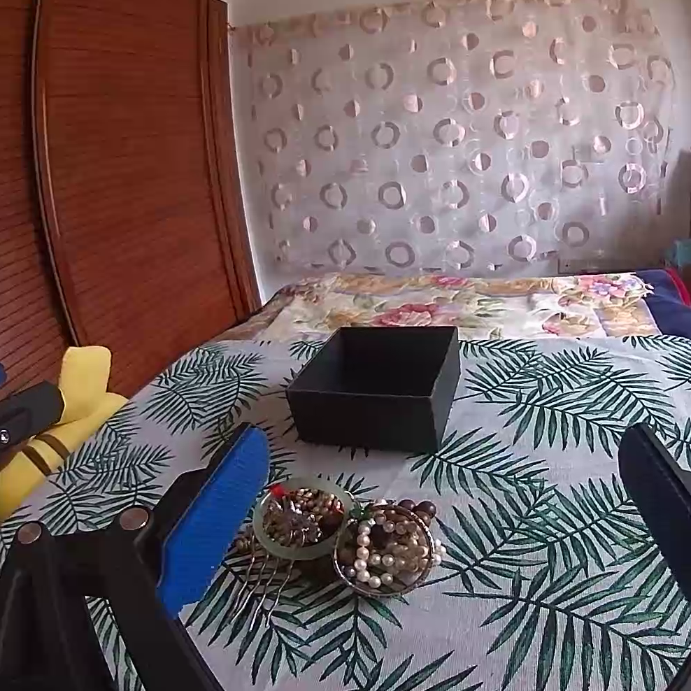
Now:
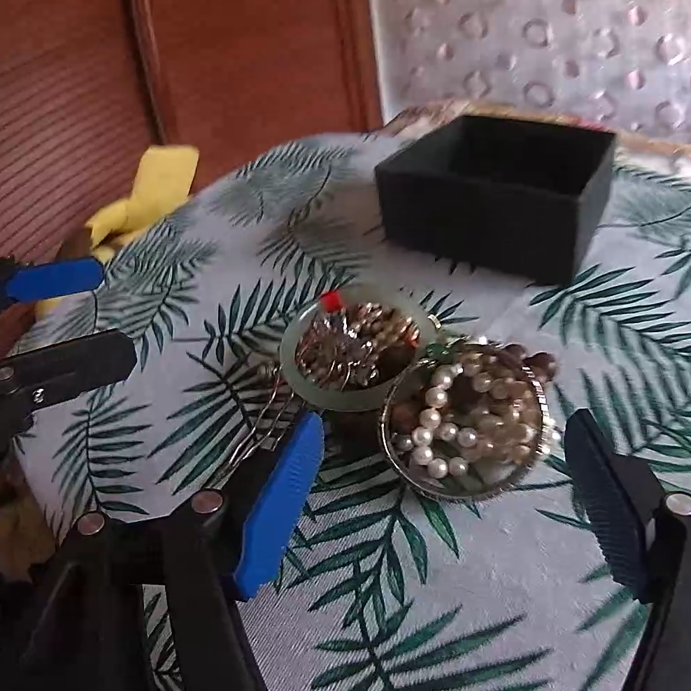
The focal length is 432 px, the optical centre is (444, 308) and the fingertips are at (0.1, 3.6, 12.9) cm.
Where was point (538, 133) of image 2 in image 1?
[397, 339]
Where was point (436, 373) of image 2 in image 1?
[359, 526]
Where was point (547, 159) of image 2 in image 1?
[406, 362]
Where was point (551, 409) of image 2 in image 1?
[436, 535]
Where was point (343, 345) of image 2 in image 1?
[293, 519]
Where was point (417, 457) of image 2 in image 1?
[360, 578]
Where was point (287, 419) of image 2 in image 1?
[269, 572]
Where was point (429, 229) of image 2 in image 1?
[331, 429]
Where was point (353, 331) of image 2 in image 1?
[298, 508]
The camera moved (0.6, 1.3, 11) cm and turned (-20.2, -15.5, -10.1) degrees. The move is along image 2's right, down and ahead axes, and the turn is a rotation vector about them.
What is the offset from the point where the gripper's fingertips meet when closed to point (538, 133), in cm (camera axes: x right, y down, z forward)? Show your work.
In image 1: (397, 339)
Lens distortion: too large to triangulate
Estimated depth ≈ 30.7 cm
Right of the camera ≈ 7.2 cm
Down from the camera ≈ -13.5 cm
Offset = (right, down, depth) − fingertips = (7.2, -13.5, 30.7) − (0.1, 3.6, 12.9) = (7.1, -17.1, 17.8) cm
Between the fingers? no
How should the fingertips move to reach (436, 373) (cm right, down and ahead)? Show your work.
In image 1: (359, 526)
Lens distortion: too large to triangulate
Estimated depth ≈ 17.1 cm
Right of the camera = (x − centre x) × depth ÷ focal length = (436 − 444) × 17.1 ÷ 432 = -0.3 cm
Down from the camera = (y − centre y) × depth ÷ focal length = (373 − 308) × 17.1 ÷ 432 = 2.6 cm
Offset = (right, down, depth) − fingertips = (-0.3, 2.6, 17.1) − (0.1, 3.6, 12.9) = (-0.4, -1.0, 4.2) cm
Between the fingers? no
